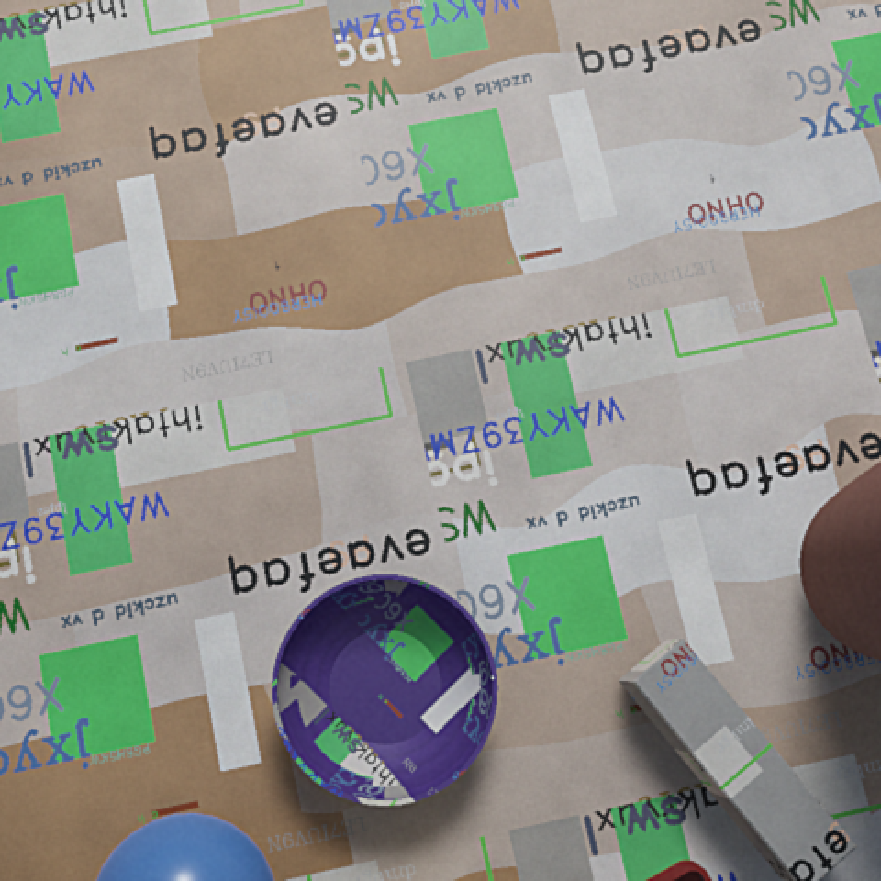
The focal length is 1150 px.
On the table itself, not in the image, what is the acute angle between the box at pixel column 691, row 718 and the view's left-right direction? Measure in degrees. 51
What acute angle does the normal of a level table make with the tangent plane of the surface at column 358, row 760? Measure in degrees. 48
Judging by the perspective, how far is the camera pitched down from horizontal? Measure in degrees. 79
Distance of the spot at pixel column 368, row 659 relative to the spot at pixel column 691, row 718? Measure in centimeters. 12.6
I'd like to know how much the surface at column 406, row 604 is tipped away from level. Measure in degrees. 46
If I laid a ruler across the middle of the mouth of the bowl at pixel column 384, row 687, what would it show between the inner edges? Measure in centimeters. 8.2
